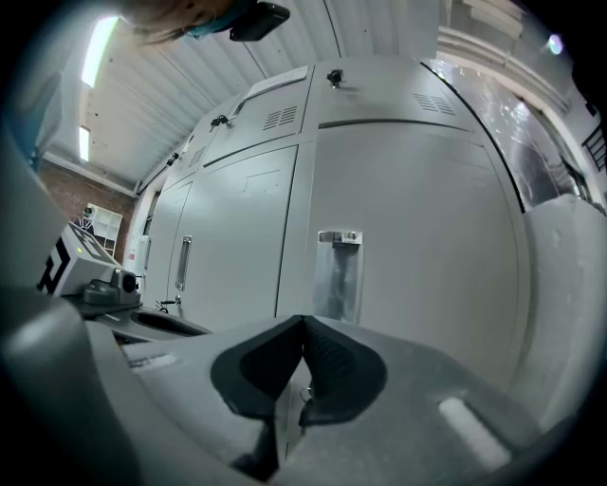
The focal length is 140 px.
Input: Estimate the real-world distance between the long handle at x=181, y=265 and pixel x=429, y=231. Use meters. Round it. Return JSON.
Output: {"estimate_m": 0.39}
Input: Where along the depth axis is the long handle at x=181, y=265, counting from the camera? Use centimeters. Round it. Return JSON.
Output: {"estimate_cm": 23}
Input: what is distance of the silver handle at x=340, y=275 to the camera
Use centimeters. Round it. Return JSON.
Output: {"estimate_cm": 14}
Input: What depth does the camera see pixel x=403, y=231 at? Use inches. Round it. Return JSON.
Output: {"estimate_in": 5}
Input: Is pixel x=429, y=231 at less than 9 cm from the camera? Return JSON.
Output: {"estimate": false}
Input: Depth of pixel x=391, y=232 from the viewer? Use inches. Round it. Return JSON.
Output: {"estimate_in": 5}
